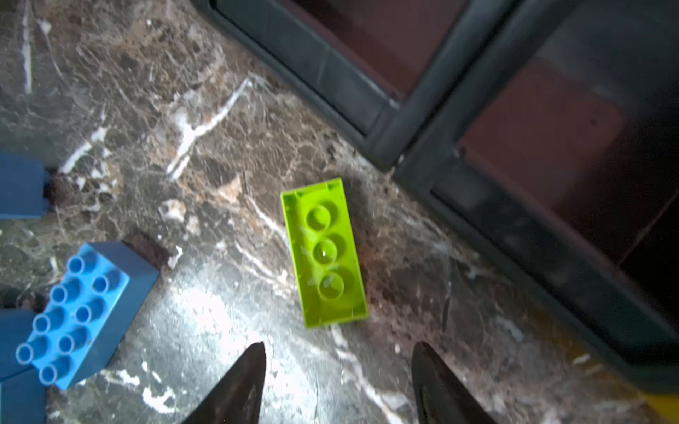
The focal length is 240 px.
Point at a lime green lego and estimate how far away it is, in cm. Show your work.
Pixel: (323, 253)
Edge pixels: (292, 260), (355, 247)
Size in the image = sqrt((355 - 292)^2 + (260 - 247)^2) = 64 px
Real size ≈ 3.2 cm
Depth = focal length * real size / size in the image = 240 * 3.2 / 64 = 12.0 cm
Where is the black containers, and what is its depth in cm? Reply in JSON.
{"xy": [551, 147], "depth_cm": 11.8}
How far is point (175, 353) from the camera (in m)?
0.14
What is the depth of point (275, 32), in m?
0.10
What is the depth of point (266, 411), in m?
0.13
